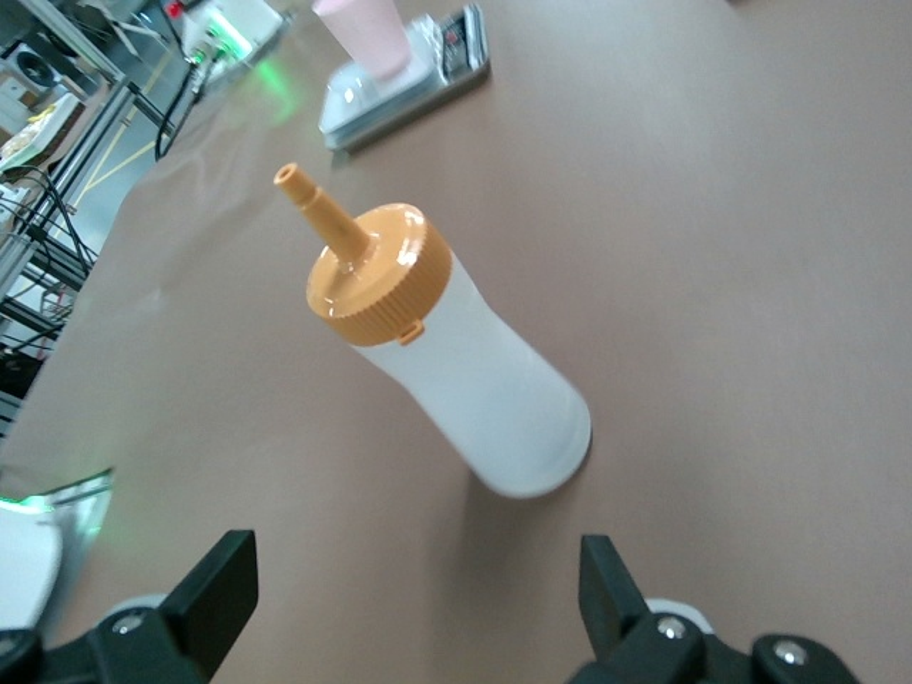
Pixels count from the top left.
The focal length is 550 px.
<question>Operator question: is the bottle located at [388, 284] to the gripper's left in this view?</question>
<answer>Yes</answer>
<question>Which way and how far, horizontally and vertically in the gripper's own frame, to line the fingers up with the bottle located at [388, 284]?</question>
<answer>Left by 12 mm, up by 77 mm</answer>
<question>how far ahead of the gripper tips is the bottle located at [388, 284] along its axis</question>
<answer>26 mm</answer>
